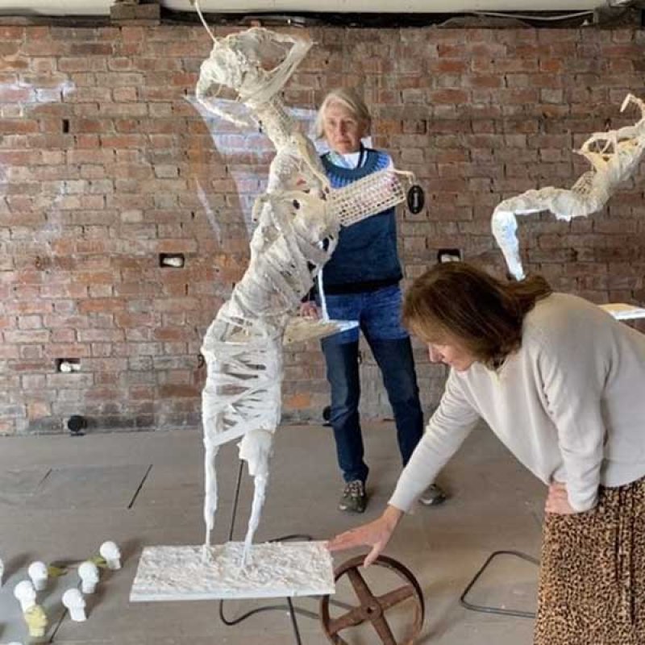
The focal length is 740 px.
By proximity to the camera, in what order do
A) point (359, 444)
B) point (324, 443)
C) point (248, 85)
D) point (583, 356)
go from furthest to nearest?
point (324, 443) > point (359, 444) > point (248, 85) > point (583, 356)

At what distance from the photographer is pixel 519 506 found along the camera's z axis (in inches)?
108

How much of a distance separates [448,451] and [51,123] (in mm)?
2867

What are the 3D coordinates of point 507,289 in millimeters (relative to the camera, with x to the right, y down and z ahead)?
(331, -60, 1324)

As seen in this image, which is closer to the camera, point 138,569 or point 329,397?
point 138,569

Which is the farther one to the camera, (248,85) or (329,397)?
(329,397)

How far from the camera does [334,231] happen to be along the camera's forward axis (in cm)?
195

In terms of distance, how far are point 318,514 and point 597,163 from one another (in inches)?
63.3

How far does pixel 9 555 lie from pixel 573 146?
3.12 metres

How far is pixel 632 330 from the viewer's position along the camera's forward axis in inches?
56.6

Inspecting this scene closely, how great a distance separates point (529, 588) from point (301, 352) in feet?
6.19

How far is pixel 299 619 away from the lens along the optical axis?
207cm

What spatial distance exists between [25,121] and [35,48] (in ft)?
1.14

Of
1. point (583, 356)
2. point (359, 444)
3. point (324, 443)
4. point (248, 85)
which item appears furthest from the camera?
point (324, 443)

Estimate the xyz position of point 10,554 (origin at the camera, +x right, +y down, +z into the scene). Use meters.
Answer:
(-1.04, 0.77, 2.47)

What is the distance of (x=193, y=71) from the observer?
3.62 meters

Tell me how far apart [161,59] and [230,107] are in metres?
1.78

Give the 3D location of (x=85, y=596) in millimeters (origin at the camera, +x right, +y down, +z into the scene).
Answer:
(-697, 806, 2182)

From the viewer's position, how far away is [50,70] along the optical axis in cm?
358

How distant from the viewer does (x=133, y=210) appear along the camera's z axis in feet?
12.1

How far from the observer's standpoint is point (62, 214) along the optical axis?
12.1 feet

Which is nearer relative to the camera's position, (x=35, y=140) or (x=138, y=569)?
(x=138, y=569)

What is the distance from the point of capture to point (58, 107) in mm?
3605
